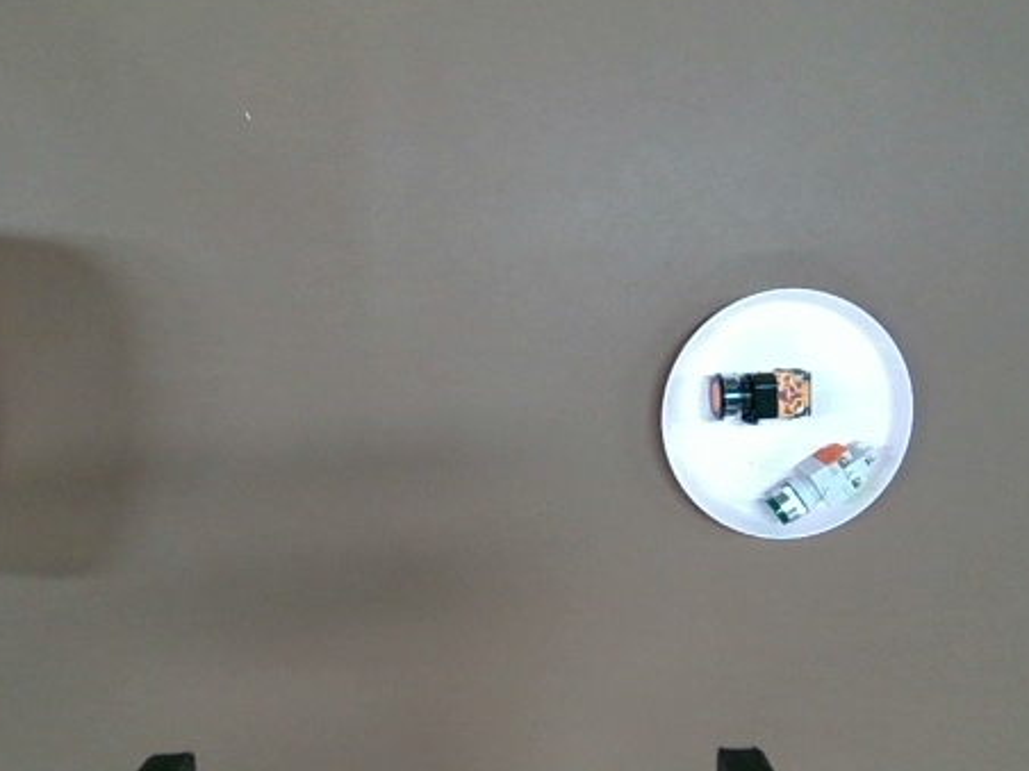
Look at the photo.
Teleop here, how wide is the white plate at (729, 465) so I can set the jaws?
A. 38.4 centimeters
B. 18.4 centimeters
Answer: B
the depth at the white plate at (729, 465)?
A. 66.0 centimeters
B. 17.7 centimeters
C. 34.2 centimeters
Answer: A
